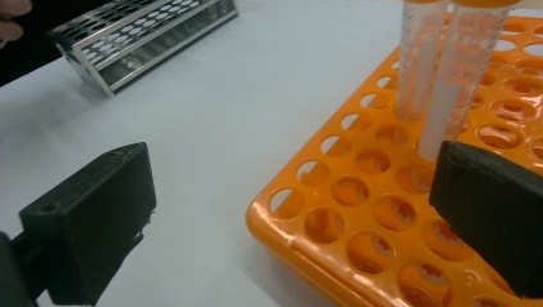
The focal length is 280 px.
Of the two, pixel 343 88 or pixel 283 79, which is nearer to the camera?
pixel 343 88

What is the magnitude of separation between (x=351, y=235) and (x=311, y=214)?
0.021 meters

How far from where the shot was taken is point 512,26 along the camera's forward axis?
205 millimetres

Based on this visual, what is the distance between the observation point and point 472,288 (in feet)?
0.324

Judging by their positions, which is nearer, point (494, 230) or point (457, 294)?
point (494, 230)

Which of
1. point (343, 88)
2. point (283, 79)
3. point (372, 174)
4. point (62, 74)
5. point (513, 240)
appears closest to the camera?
point (513, 240)

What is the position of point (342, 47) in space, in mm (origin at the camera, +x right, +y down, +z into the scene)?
(83, -124, 325)

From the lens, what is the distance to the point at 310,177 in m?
0.151

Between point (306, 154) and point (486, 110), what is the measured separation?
102mm

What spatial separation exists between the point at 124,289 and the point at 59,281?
5.82 inches

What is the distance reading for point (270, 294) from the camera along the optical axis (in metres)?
0.160

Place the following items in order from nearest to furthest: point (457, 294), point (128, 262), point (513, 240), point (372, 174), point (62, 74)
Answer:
point (513, 240) < point (457, 294) < point (372, 174) < point (128, 262) < point (62, 74)

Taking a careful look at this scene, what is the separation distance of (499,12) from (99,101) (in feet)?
1.319

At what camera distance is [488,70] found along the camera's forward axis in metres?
0.175

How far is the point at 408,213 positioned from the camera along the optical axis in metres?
0.128

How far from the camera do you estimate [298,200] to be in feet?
0.470

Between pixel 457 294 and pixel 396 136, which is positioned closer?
pixel 457 294

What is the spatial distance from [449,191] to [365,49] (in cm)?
27.2

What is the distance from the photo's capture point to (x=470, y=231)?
0.073 metres

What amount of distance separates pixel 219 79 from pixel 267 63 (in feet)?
0.197

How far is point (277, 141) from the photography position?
0.243 metres

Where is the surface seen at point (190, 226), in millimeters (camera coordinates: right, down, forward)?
(-59, 53, 203)

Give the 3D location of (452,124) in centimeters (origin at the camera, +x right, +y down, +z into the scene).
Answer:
(8.0, -1.3, 12.4)
